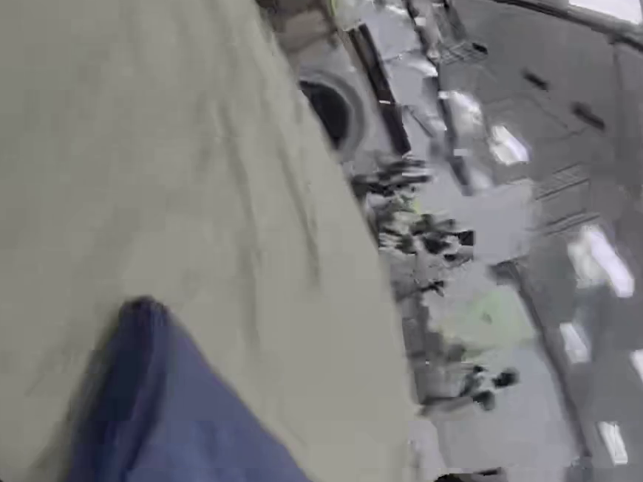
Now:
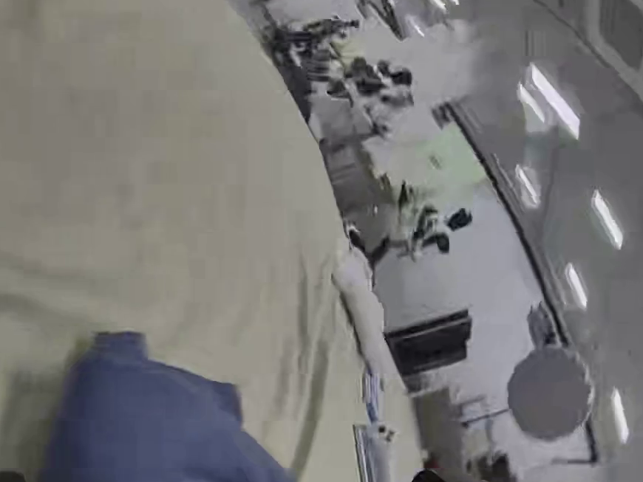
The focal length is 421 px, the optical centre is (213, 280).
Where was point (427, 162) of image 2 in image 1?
[480, 320]
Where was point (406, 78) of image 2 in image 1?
[469, 238]
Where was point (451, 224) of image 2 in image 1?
[497, 382]
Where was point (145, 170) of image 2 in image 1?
[352, 372]
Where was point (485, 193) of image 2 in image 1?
[534, 351]
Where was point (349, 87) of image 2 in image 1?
[416, 243]
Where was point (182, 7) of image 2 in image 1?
[342, 215]
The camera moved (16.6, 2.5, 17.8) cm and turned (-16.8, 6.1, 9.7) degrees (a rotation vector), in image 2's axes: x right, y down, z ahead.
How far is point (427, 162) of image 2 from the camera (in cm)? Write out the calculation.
In image 1: (480, 320)
Lens distortion: too large to triangulate
Depth by eye ≈ 502.2 cm
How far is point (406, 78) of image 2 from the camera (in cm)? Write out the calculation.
In image 1: (469, 238)
Lens distortion: too large to triangulate
Depth by eye ≈ 397.9 cm
